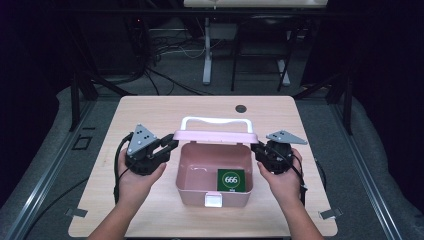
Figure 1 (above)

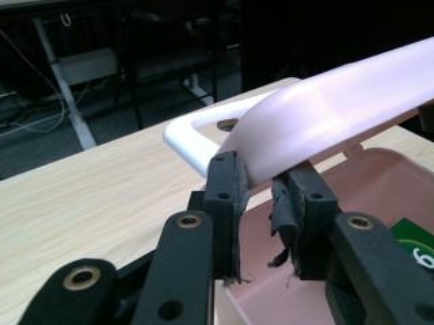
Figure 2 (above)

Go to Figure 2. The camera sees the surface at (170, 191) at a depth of 43.2 centimeters.
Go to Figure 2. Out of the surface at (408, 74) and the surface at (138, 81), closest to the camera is the surface at (408, 74).
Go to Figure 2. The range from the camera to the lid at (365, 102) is 9.4 centimeters.
